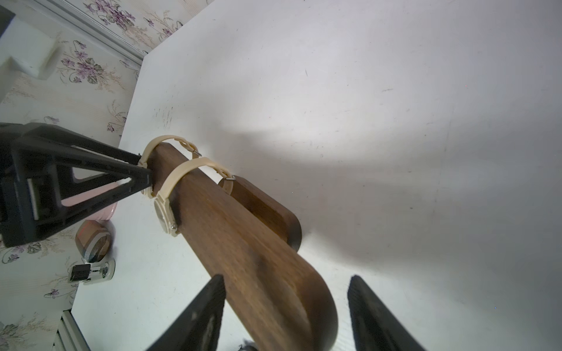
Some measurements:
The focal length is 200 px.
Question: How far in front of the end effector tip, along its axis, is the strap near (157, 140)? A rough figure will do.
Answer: 6 in

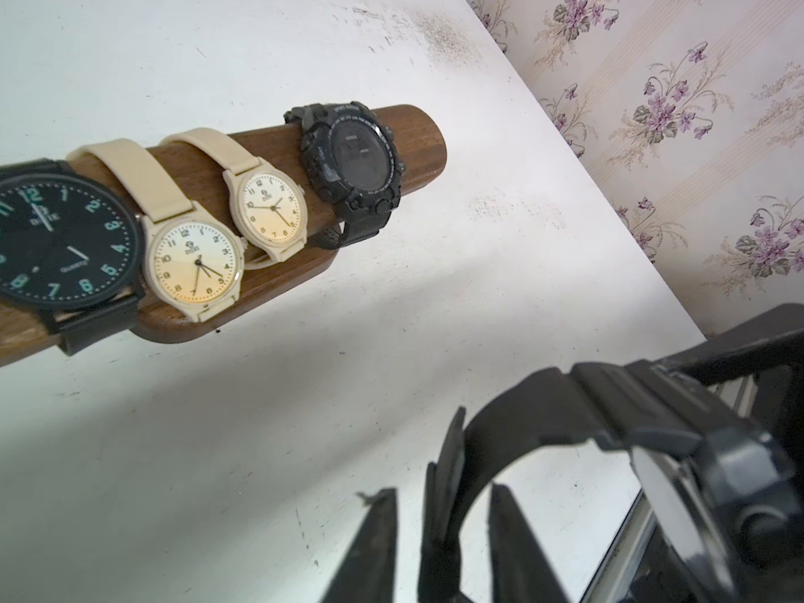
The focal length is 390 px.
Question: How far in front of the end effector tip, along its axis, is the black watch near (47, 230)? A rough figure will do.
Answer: 2 in

